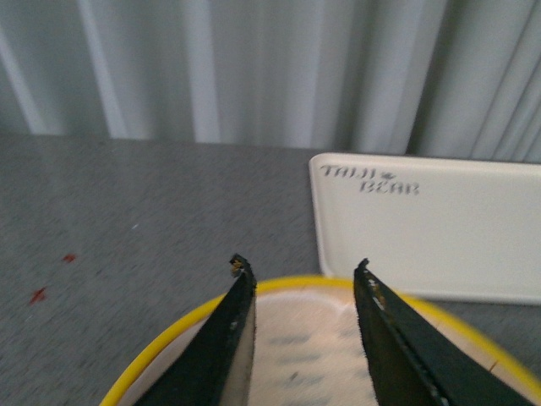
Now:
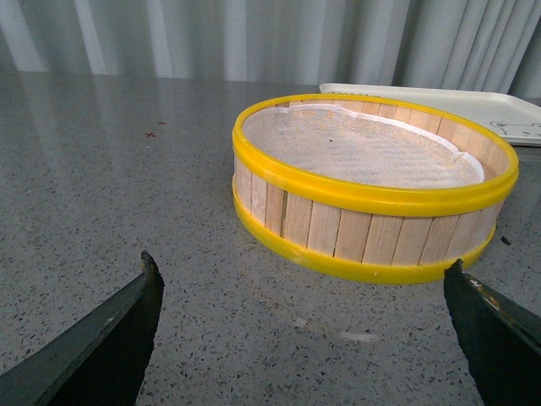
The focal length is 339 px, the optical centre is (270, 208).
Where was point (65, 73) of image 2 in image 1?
out of view
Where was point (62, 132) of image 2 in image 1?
out of view
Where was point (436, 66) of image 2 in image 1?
[467, 127]
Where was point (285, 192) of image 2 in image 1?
out of view
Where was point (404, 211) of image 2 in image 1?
out of view
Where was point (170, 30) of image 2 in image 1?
[116, 87]
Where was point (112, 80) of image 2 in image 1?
[50, 147]
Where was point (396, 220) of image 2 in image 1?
out of view
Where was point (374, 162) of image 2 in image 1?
out of view
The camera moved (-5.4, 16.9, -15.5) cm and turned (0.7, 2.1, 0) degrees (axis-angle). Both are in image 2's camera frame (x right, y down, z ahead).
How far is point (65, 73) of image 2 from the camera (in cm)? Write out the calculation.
In image 1: out of view, so can't triangulate
Estimated depth ≈ 72.7 cm
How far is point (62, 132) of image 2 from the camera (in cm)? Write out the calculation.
In image 1: out of view, so can't triangulate
Estimated depth ≈ 41.5 cm
